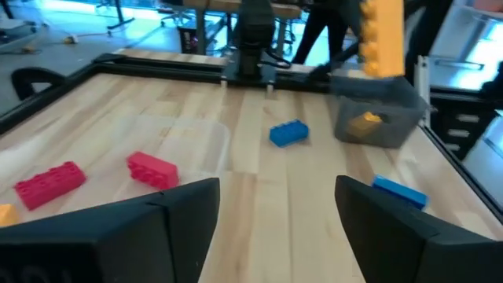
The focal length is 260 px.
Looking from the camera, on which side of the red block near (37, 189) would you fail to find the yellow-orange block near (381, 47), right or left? left
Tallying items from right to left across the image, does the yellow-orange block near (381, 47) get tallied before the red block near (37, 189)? yes
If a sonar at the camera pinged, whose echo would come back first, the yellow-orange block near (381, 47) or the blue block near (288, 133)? the yellow-orange block
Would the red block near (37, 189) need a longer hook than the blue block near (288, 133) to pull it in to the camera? no
